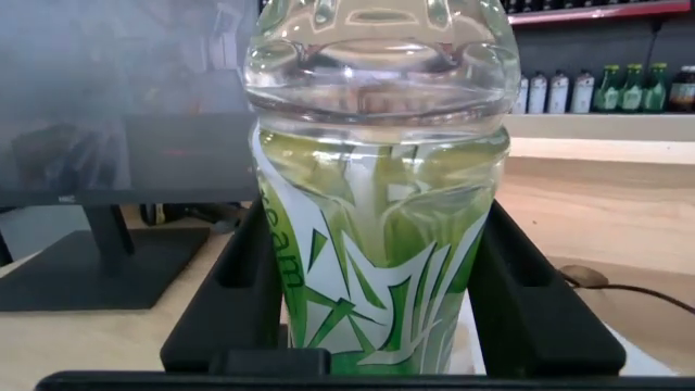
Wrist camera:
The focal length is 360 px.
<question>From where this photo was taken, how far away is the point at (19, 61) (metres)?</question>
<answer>0.405</answer>
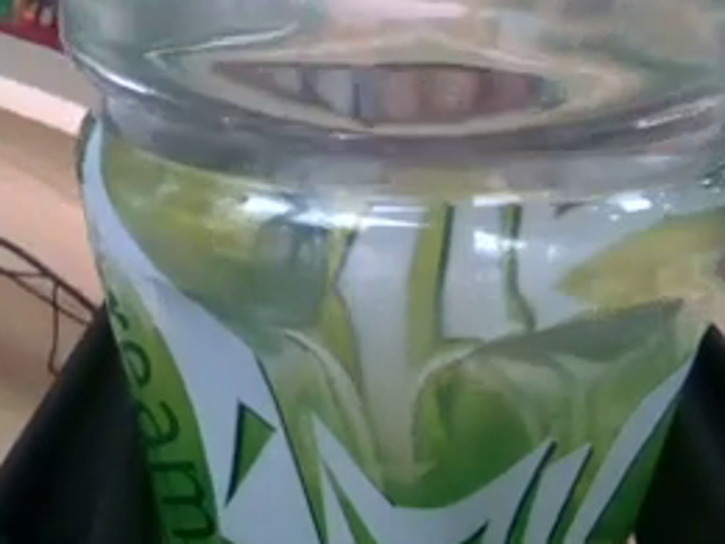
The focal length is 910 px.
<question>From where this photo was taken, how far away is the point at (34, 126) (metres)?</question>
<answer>0.664</answer>
